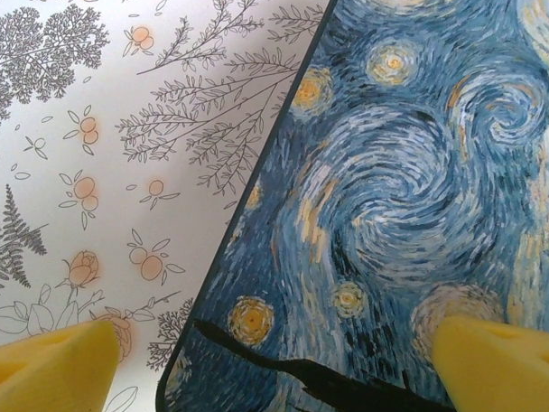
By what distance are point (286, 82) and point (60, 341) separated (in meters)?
0.155

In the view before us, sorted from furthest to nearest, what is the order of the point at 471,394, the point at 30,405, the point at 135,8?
the point at 135,8 → the point at 471,394 → the point at 30,405

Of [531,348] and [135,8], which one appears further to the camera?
[135,8]

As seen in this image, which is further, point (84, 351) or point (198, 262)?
point (198, 262)

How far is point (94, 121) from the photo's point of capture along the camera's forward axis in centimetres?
20.3

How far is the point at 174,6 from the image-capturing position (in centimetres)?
20.7

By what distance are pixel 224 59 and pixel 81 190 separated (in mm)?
108

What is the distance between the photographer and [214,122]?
191 mm

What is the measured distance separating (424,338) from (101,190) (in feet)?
0.572

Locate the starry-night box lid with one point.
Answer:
[396, 169]

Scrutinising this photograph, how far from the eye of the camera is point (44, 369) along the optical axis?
6.9 centimetres

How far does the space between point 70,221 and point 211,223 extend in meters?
0.081

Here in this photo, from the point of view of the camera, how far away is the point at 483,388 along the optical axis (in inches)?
3.25

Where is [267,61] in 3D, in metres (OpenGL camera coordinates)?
(-0.004, 0.079, -0.192)

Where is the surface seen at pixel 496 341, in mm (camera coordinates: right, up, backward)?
(50, -30, -77)

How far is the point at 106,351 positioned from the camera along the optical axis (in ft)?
0.300

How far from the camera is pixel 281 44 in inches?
7.56

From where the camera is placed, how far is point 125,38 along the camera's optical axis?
0.686ft
